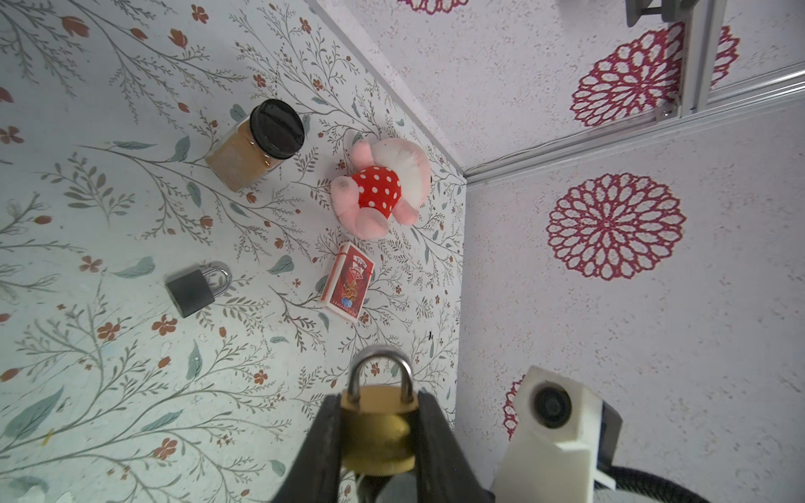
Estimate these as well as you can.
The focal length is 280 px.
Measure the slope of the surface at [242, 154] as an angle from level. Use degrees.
~87°

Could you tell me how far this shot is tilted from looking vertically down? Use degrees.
~53°

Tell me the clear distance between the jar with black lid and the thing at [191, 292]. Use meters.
~0.07 m

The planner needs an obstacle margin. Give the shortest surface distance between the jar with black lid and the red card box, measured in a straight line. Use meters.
~0.14 m

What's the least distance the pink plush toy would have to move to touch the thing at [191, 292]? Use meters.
~0.14 m

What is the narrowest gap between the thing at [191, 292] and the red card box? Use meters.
~0.11 m

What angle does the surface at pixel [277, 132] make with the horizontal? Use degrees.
~7°

